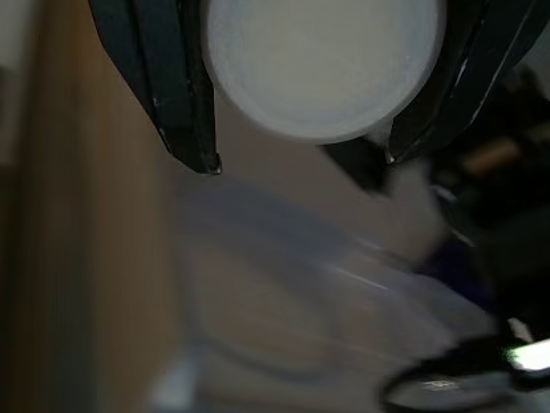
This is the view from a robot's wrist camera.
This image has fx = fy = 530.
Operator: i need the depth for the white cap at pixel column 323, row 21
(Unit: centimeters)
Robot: 8.0 cm
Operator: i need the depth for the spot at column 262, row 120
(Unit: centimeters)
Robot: 8.9 cm
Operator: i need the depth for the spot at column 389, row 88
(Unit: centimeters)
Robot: 8.5 cm
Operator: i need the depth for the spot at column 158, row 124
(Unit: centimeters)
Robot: 9.1 cm
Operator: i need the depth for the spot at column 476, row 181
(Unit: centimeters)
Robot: 20.1 cm
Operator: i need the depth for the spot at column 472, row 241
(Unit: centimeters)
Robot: 20.4 cm
